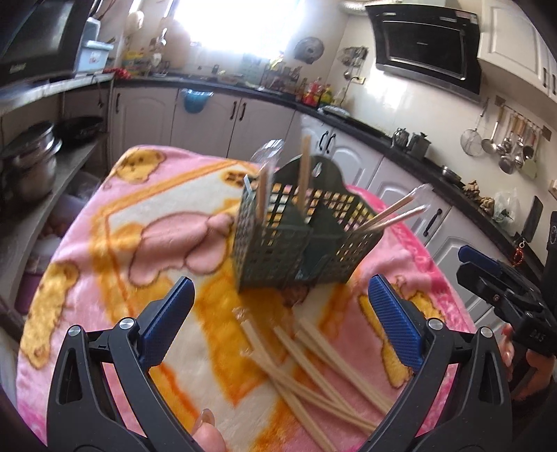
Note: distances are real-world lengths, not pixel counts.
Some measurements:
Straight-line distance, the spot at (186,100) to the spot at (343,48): 1668 mm.
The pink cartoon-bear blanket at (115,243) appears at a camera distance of 229 mm.
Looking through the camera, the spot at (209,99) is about 1119 mm away.
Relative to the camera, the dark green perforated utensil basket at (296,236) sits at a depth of 222 mm.
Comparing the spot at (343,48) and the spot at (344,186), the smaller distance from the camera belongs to the spot at (344,186).
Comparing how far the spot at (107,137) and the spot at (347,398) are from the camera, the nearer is the spot at (347,398).
